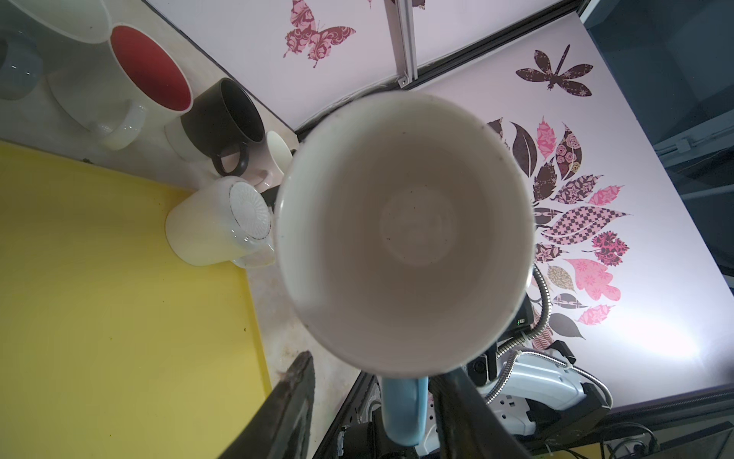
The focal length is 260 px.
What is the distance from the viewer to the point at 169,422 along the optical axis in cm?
24.0

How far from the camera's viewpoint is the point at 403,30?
0.651m

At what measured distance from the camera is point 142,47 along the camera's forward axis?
0.884 ft

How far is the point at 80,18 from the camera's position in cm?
20.3

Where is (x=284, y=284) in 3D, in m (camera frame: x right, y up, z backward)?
(-0.027, -0.019, -0.080)

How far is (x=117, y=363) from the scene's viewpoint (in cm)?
21.9

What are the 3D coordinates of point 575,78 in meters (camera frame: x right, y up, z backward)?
(0.609, 0.390, -0.762)

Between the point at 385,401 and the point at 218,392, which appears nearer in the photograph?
the point at 385,401

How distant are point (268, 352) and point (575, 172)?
2.874 feet

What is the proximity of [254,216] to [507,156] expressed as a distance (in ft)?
1.037

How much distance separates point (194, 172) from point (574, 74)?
3.305 ft

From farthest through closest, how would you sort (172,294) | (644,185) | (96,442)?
(644,185)
(172,294)
(96,442)

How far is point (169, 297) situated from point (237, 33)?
0.522 meters

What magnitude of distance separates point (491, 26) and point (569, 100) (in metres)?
0.309

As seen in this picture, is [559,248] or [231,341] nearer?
[231,341]

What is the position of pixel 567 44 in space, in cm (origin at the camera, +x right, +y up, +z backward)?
(59.7, 49.3, -77.7)

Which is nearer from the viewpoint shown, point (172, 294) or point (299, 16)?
point (172, 294)

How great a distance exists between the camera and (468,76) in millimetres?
828

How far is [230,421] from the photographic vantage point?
0.297 metres

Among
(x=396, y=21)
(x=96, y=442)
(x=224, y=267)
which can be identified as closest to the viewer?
(x=96, y=442)

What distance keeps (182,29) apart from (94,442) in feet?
1.950

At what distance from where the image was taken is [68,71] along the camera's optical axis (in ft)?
0.753

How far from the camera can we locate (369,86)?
85.5cm
